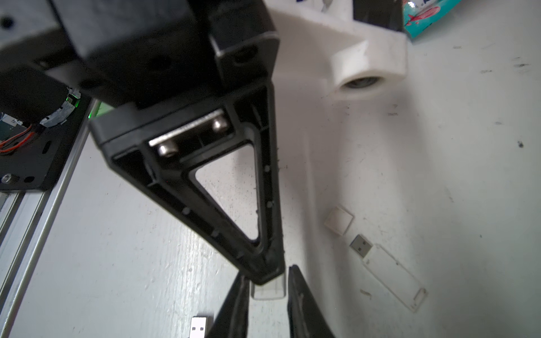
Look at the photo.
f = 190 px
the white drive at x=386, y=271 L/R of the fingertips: right
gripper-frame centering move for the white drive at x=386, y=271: right 9 cm; down 4 cm
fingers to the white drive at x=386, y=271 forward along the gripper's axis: 3 cm
